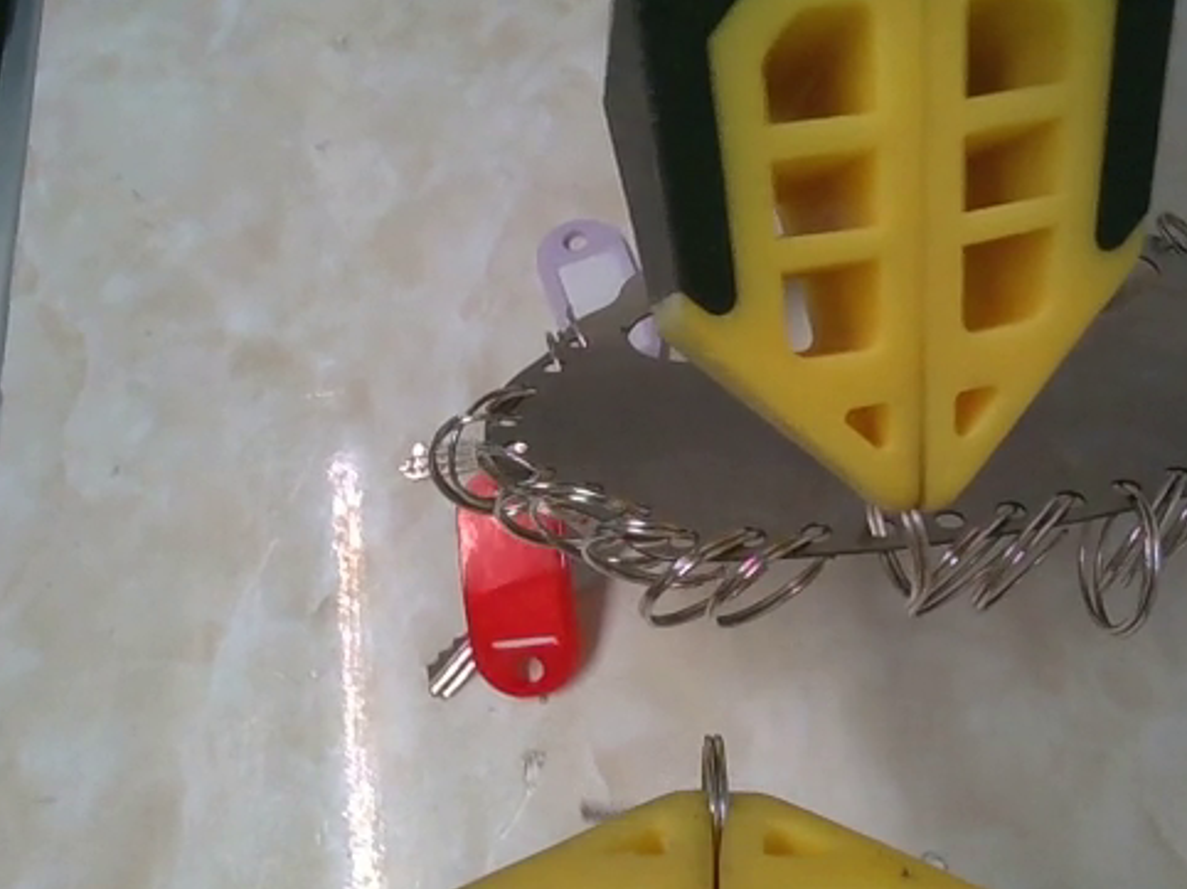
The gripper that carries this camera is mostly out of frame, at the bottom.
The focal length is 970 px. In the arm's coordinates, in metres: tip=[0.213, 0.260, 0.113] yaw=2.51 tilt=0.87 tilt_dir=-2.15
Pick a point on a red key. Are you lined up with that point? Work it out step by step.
Red key: pixel (518, 607)
Where the gripper would land if lowered straight down: (748, 878)
Error right in the picture ≈ -0.045 m
Error up in the picture ≈ 0.049 m
Picture right, in the arm's axes = (cos(yaw), sin(yaw)) = (cos(2.51), sin(2.51)) = (-0.807, 0.590)
Picture up, in the arm's axes = (-sin(yaw), cos(yaw)) = (-0.590, -0.807)
Move = error right × picture right + error up × picture up = -0.045 × (-0.807, 0.590) + 0.049 × (-0.590, -0.807) = (0.007, -0.066) m
New position = tip + move = (0.213, 0.260) + (0.007, -0.066) = (0.220, 0.194) m
Length of the move = √(0.007² + (-0.066)²) = 0.066 m
Lined up (within 0.02 m)? 0.066 ≥ 0.02, so no
